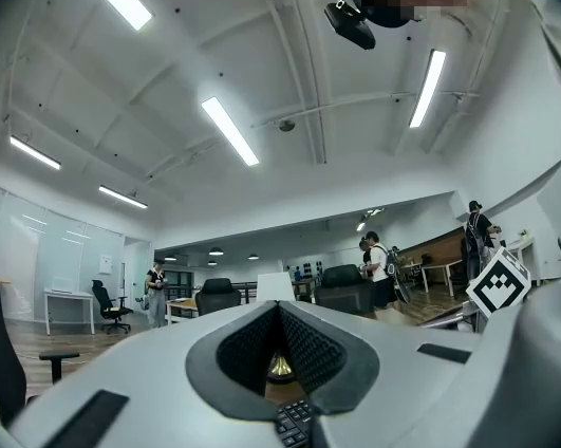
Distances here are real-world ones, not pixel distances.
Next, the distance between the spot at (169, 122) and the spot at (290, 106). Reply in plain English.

The distance from the spot at (169, 122) to the spot at (290, 106) is 2.20 m.

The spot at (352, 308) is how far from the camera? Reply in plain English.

The depth at the spot at (352, 308) is 1.18 m.

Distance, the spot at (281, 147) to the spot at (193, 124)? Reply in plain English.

The actual distance between the spot at (281, 147) and the spot at (193, 124) is close to 1.82 m.

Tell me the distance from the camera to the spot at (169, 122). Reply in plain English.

The image puts the spot at (169, 122) at a depth of 2.26 m.

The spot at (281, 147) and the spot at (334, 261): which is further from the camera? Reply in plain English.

Between the spot at (281, 147) and the spot at (334, 261), the one lying at greater depth is the spot at (334, 261).

